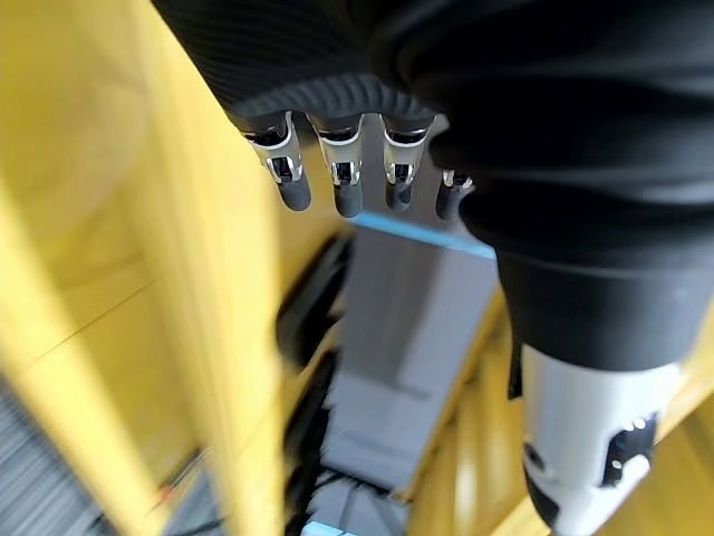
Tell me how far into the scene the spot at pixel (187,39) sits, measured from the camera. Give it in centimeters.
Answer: 7.5 cm
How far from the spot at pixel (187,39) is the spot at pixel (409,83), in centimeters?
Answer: 5.1 cm
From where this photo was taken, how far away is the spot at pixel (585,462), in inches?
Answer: 2.6 in
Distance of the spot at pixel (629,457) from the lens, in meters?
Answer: 0.063 m
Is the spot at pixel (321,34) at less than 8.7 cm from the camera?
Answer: yep
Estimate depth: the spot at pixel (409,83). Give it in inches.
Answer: 2.4 in
